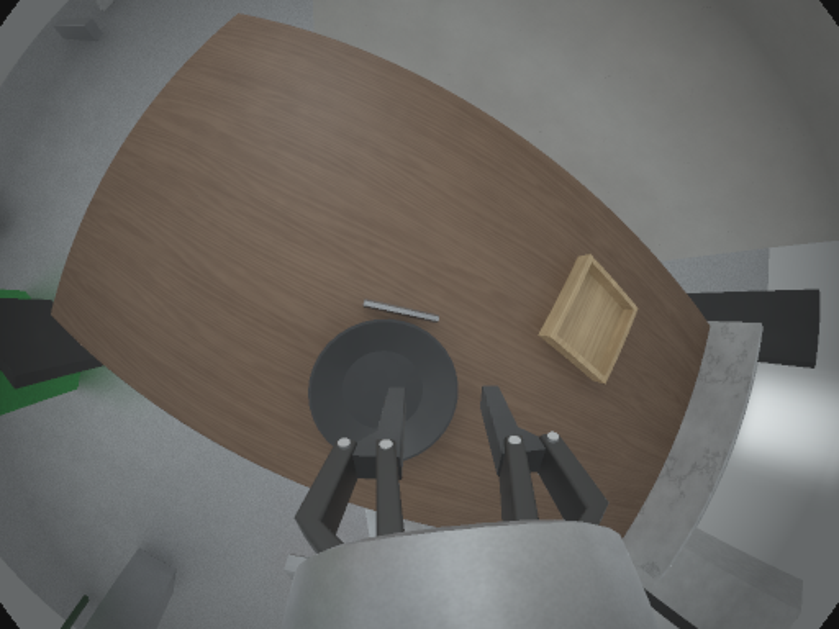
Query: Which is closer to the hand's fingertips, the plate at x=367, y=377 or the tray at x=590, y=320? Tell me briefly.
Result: the plate
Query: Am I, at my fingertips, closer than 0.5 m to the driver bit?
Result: Yes.
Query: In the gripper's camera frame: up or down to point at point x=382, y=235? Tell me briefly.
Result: Should be up.
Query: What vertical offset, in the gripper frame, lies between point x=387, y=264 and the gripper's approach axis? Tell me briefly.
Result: A correction of 0.016 m up.
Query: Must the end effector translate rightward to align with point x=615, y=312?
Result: Yes.
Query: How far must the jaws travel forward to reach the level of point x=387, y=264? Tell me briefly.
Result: Point x=387, y=264: 0.216 m.
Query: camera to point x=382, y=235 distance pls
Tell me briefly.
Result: 0.338 m from the camera.
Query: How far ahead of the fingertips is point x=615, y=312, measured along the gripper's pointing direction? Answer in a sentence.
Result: Point x=615, y=312 is 0.270 m ahead.
